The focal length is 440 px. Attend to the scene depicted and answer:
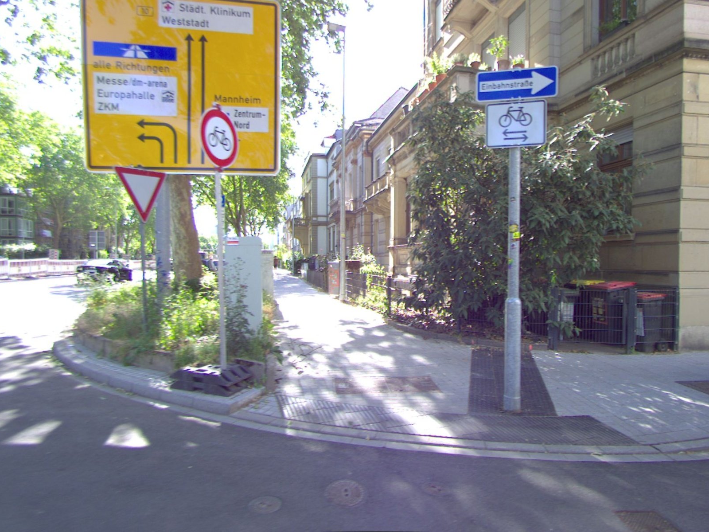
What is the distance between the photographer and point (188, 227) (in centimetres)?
1151

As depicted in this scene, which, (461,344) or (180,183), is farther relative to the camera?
(180,183)

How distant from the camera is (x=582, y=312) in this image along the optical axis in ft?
22.3

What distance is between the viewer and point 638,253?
25.1 feet

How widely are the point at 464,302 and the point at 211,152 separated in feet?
14.8

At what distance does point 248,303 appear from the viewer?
6238mm

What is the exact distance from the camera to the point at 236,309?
5.51 m

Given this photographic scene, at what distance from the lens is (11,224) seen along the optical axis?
224 feet

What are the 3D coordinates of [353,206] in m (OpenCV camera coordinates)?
(-0.05, -4.09, 31.42)

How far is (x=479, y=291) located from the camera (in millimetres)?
7138

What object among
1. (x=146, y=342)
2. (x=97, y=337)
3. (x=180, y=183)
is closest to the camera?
(x=146, y=342)

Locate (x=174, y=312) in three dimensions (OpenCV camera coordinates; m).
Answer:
(-2.64, 0.66, 6.59)

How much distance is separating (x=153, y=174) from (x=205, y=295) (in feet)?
15.5

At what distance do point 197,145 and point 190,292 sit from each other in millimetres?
6799

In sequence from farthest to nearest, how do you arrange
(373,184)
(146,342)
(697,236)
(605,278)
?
1. (373,184)
2. (605,278)
3. (697,236)
4. (146,342)

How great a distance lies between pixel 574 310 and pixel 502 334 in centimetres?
439

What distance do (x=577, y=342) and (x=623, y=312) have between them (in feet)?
3.11

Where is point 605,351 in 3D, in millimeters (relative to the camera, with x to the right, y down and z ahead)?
(3913, 1282, 6584)

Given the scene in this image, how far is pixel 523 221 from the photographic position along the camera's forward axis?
651 cm

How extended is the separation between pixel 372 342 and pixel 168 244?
22.2 feet

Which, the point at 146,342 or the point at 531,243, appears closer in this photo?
the point at 146,342

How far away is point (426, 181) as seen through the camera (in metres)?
7.57

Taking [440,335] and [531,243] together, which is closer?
[531,243]
